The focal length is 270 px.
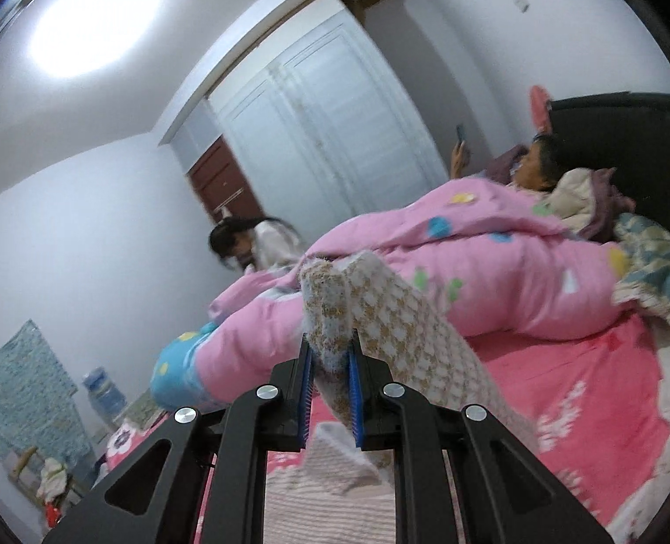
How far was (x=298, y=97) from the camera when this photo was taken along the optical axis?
1857 millimetres

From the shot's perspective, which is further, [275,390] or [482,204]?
[482,204]

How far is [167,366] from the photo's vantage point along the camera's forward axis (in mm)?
823

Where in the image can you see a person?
[537, 164]

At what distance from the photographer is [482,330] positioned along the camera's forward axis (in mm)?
495

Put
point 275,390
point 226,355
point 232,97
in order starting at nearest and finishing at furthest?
point 275,390
point 226,355
point 232,97

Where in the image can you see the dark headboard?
(615, 130)

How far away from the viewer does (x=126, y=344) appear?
68.85 inches

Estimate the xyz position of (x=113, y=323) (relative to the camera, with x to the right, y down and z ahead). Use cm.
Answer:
(-188.6, 44.0, 170.2)

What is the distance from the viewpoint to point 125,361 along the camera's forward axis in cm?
169.1

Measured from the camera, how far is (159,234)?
2234 millimetres

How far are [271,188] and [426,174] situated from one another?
4.637 feet

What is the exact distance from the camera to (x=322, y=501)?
0.319m

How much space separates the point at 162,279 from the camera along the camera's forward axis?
2.178 m

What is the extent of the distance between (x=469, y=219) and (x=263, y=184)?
2277 mm

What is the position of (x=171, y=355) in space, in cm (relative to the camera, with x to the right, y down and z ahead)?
(-60.5, 30.9, 83.5)

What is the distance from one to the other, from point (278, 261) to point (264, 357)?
74.1 cm

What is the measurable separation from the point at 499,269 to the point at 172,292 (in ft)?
8.525
